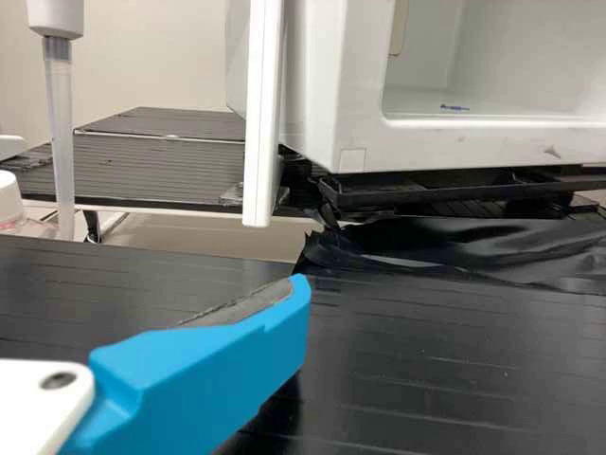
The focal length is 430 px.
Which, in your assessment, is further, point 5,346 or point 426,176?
point 426,176

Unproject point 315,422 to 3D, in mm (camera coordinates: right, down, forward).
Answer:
(5, 77, 169)

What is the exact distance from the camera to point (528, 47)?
1.476 feet

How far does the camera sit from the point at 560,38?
414mm

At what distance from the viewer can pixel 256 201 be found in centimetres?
31.0

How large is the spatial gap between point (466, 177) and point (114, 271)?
0.27m

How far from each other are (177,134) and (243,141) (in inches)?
4.05

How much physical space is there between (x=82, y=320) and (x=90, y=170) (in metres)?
0.28

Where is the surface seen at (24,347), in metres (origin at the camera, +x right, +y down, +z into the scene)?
(-0.129, 0.056, 0.199)

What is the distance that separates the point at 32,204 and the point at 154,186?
10.2cm

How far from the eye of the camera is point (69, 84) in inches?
11.74

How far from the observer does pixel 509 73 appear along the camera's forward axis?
475 mm

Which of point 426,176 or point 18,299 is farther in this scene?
point 426,176

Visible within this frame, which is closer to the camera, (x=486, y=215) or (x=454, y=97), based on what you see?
(x=486, y=215)

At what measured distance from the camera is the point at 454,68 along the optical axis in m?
0.56

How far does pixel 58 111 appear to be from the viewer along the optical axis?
0.972 feet

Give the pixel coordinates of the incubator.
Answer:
(327, 142)

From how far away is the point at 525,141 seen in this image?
1.087 ft
